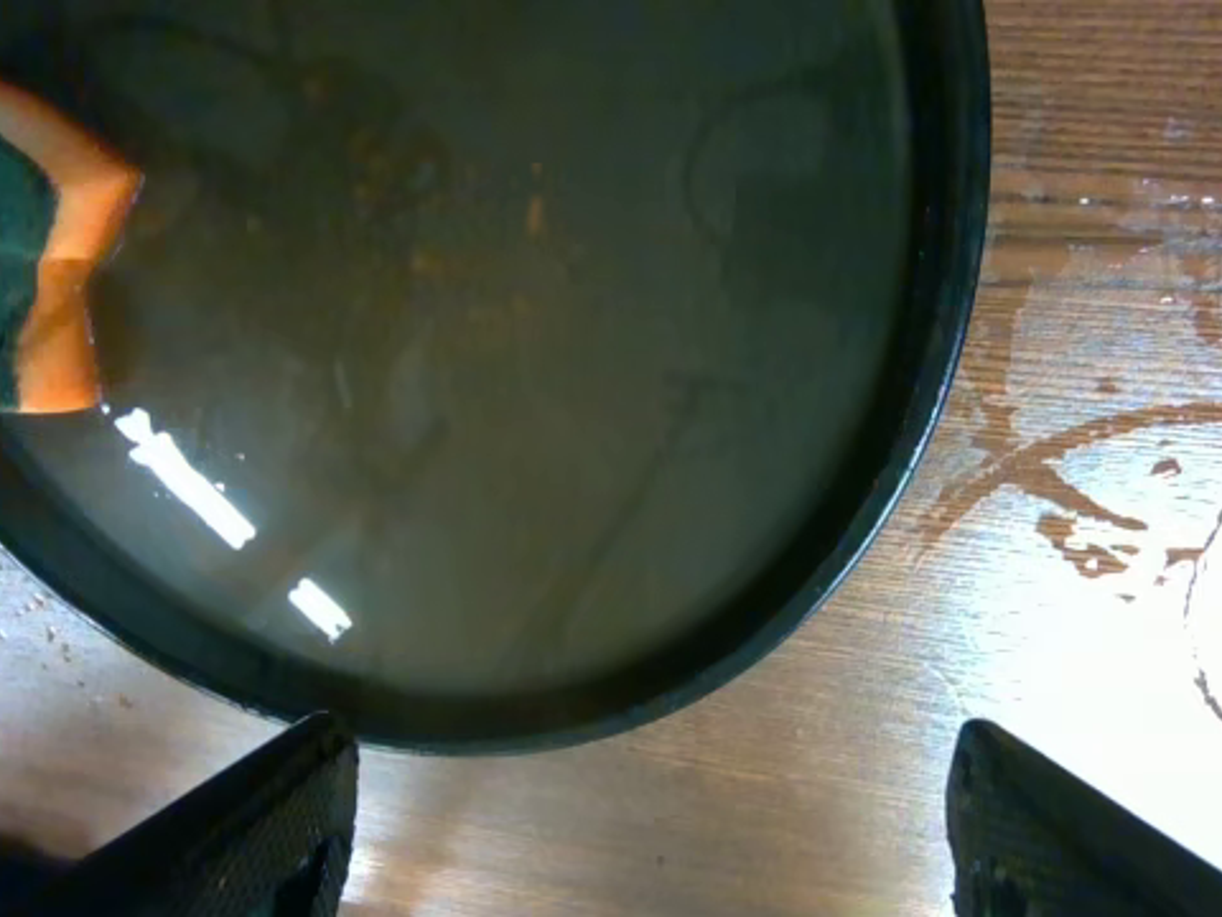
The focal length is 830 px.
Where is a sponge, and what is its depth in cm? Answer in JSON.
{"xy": [29, 189], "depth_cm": 22.9}
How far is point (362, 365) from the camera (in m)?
0.258
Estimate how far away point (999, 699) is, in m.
0.257
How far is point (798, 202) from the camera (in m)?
0.210
